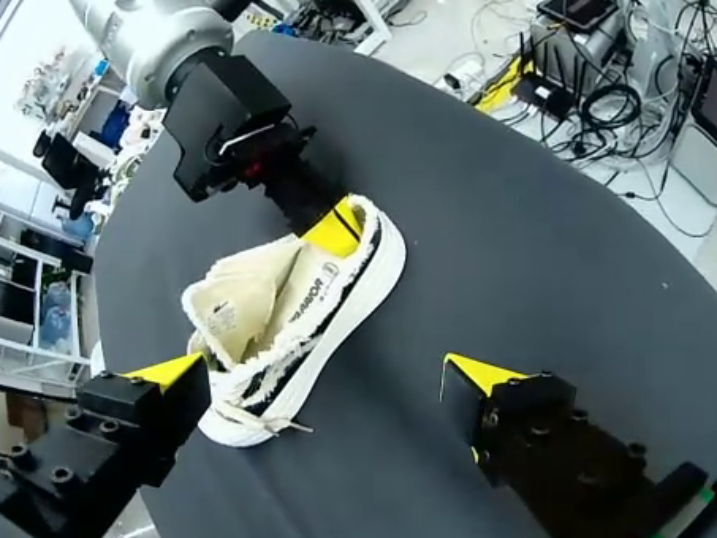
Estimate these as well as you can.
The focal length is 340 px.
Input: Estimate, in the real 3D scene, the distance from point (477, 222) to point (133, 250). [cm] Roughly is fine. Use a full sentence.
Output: In the real scene, point (477, 222) and point (133, 250) are separated by 59 cm, point to point.
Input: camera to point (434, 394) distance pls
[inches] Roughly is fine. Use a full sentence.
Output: The distance from the camera to point (434, 394) is 9 in.
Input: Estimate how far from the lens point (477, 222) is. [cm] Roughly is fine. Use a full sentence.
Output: Relative to the camera, point (477, 222) sits at a depth of 25 cm.
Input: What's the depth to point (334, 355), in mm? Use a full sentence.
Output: In this image, the depth of point (334, 355) is roughly 279 mm.
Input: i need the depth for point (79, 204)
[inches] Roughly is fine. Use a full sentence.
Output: Along the camera's viewing axis, point (79, 204) is 90 in out.
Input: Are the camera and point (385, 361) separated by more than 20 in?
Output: No
